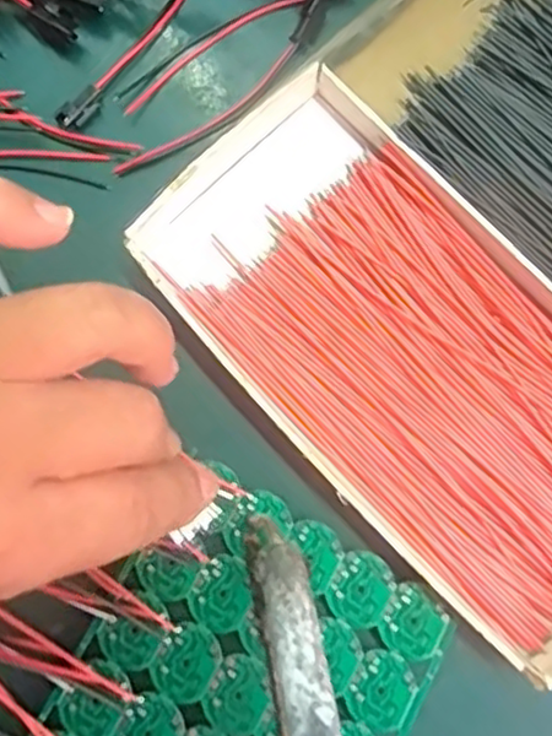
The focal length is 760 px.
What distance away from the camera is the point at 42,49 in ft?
0.91

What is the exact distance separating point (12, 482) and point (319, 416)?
10.4 centimetres

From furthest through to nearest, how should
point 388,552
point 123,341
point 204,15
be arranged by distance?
point 204,15 > point 388,552 > point 123,341

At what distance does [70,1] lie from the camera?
10.46 inches

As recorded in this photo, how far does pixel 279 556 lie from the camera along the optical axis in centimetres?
22.0

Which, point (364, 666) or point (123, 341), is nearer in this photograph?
point (123, 341)

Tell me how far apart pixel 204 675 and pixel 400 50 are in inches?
8.67

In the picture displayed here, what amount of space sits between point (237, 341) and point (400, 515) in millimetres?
74

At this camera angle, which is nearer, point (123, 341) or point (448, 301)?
point (123, 341)

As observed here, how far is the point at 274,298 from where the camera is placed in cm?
25.7

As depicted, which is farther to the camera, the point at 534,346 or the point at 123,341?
the point at 534,346

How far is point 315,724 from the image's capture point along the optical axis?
196mm

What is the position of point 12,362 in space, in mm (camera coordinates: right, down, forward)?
(-60, -2, 177)

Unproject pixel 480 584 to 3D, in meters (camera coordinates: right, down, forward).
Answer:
(0.063, 0.065, 0.252)

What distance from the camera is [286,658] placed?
0.673 feet

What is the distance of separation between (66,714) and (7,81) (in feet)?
0.70

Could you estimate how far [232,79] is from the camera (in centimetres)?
27.4

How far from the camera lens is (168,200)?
0.813 ft

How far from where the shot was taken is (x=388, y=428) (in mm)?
252

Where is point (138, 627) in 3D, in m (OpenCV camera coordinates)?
(-0.042, 0.077, 0.254)

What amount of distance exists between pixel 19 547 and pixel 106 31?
19.8cm

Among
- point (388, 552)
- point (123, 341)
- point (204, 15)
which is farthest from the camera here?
point (204, 15)

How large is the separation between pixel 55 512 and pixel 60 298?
48 millimetres
